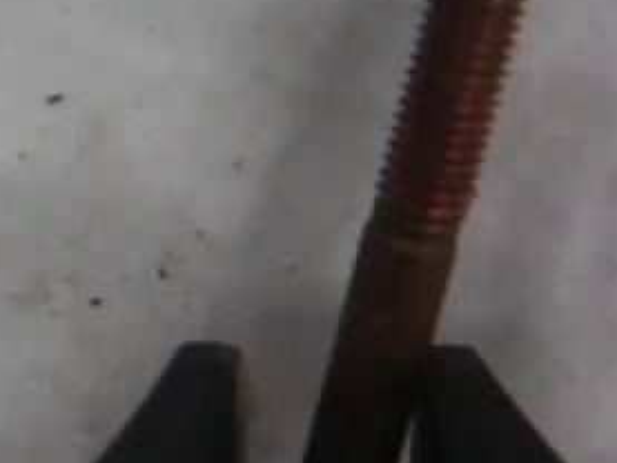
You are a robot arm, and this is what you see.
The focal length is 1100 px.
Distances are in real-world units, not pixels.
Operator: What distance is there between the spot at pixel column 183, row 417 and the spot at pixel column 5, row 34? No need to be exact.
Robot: Approximately 45 mm
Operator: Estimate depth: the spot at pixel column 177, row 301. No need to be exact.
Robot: Approximately 129 mm
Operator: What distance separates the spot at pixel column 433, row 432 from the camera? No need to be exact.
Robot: Approximately 104 mm
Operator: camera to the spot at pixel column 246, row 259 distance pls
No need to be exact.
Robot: Approximately 126 mm
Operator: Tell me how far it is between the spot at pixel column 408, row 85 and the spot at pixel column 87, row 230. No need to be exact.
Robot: Approximately 44 mm
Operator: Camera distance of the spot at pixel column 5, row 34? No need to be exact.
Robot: Approximately 114 mm
